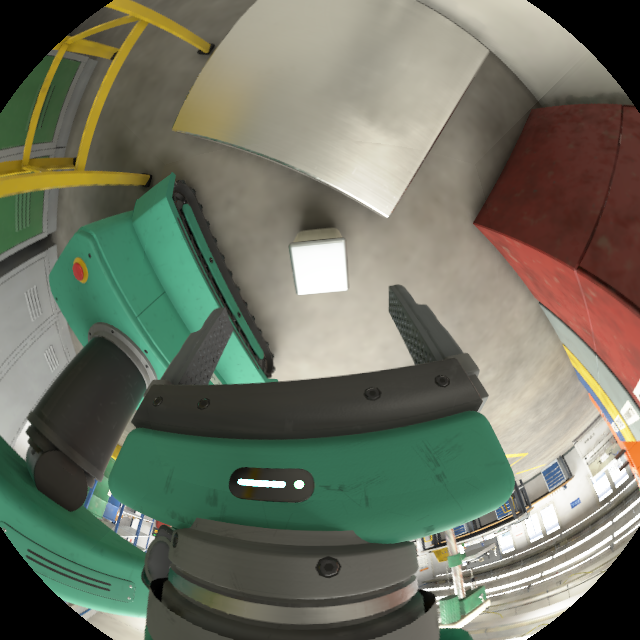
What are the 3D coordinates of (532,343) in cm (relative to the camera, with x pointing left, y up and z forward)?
(-84.4, -9.3, 63.1)

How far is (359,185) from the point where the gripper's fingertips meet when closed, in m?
0.293

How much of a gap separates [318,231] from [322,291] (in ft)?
0.407

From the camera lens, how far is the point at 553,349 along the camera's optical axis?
0.659 m

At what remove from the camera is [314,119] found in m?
0.271

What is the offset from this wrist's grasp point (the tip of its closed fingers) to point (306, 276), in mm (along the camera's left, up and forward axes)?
(13, 63, 217)

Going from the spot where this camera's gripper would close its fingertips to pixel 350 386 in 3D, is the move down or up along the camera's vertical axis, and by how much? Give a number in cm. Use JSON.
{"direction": "down", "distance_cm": 2.6}

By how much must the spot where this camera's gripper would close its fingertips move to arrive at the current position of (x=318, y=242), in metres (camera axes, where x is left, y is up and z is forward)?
(-0.007, 0.112, 0.188)

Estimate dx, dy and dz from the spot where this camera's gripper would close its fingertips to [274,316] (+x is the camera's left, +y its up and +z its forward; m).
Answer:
(0.104, 0.001, 0.411)

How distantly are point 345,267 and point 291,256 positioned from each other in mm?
88

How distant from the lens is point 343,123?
27.5cm

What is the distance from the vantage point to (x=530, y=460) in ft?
6.134

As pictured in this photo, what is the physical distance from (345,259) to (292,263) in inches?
3.34

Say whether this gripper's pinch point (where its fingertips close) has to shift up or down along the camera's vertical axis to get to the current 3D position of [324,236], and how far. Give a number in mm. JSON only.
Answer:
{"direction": "up", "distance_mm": 132}

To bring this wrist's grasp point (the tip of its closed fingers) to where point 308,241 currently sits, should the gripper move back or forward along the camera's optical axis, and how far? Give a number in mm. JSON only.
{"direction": "forward", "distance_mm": 190}

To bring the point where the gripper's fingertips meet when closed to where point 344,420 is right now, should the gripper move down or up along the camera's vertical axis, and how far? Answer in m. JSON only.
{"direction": "down", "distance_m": 0.032}

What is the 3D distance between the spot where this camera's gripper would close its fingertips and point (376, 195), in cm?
29.8

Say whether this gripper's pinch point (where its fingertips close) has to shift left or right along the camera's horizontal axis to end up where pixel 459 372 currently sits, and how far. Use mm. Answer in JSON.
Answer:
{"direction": "right", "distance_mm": 51}

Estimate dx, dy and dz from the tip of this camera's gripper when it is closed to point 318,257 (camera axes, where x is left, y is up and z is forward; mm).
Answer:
(-7, 91, 200)

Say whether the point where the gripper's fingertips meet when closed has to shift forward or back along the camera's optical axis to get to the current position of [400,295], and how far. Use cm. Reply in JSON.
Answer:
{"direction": "back", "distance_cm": 2.2}
